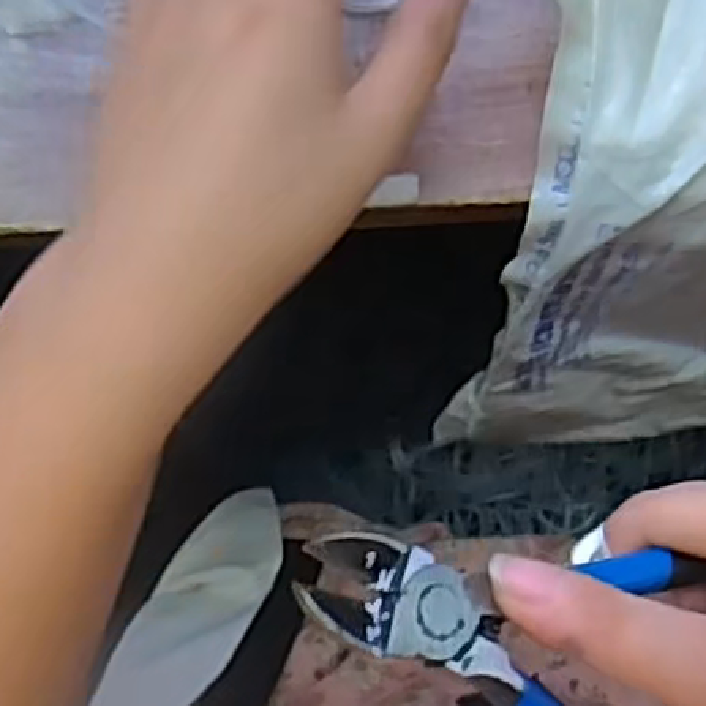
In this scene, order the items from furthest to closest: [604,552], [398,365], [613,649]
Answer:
[398,365]
[604,552]
[613,649]

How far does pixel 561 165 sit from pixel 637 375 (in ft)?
0.69

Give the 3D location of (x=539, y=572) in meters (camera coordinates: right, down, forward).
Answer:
(0.034, 0.039, 0.195)

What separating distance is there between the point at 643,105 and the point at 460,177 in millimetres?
63

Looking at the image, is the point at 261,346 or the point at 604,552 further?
the point at 261,346

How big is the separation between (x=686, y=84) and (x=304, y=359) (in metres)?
0.68

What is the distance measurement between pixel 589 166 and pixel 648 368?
20.9 cm

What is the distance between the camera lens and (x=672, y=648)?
186 mm

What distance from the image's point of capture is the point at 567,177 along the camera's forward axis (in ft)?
1.08

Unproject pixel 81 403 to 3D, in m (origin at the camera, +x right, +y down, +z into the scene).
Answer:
(-0.061, 0.011, 0.261)

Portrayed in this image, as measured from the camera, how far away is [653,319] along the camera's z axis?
46.7cm

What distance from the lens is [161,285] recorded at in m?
0.25

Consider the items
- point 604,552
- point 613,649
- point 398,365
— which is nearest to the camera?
point 613,649

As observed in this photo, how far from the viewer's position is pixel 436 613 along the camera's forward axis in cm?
19.2

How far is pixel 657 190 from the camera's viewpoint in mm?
325

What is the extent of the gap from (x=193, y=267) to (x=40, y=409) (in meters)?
0.05

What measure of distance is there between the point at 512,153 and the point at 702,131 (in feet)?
0.20

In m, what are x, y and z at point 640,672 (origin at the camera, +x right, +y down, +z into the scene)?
(0.050, 0.056, 0.187)

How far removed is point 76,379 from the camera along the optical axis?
0.26m

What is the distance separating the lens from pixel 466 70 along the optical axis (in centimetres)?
34.9

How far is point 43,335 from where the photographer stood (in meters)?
0.26
